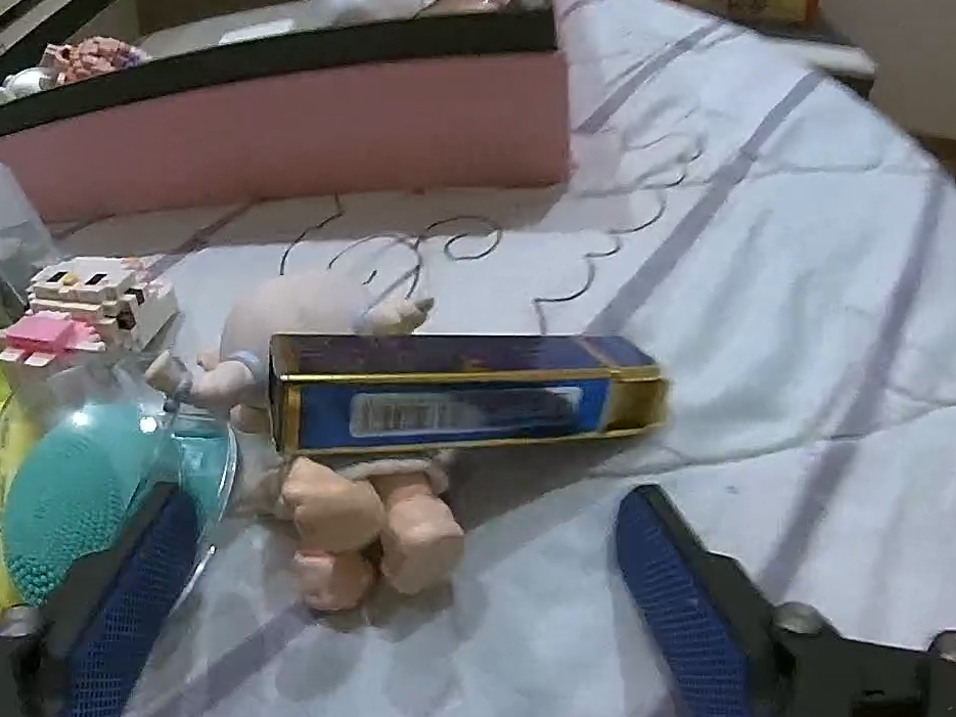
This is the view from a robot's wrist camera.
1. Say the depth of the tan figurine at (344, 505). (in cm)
I'd say 9.6 cm.
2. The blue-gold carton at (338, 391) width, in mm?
That'd be about 21 mm.
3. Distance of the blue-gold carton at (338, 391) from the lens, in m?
It's about 0.102 m away.
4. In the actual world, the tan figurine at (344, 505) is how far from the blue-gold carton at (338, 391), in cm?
Around 1.9 cm, point to point.
